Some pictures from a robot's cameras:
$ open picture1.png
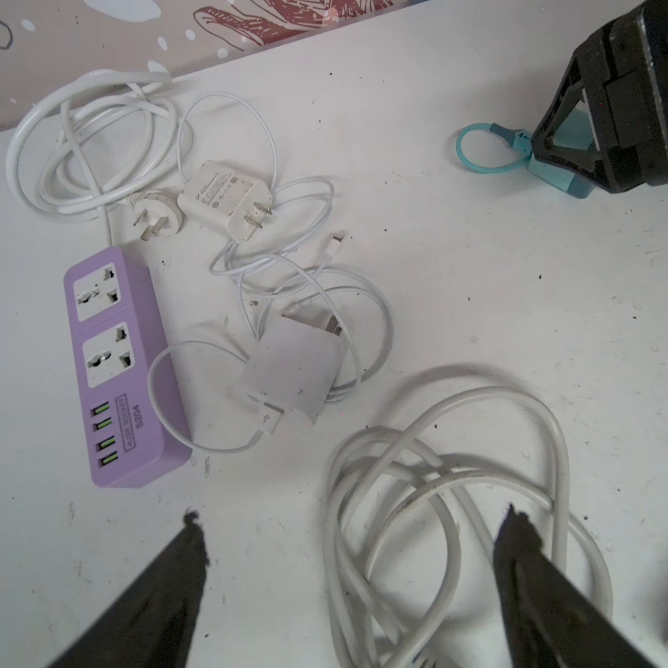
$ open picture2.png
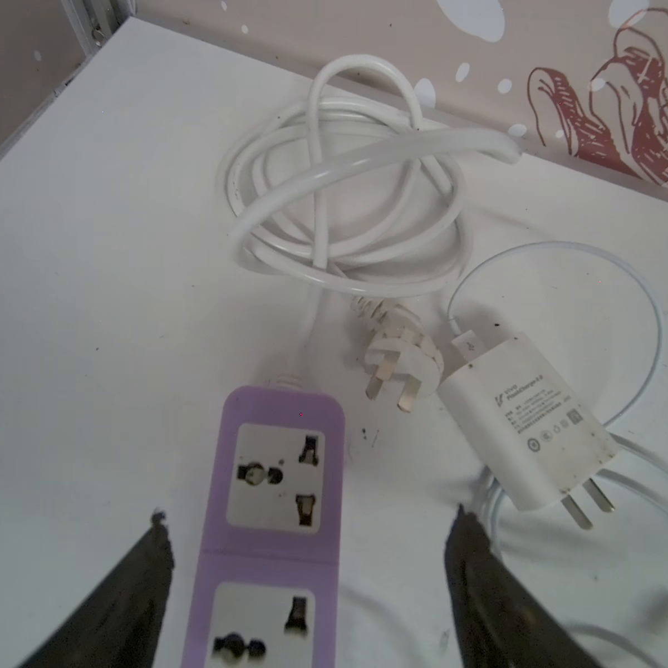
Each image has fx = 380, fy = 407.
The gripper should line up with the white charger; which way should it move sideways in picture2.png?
Right
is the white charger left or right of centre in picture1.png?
Left
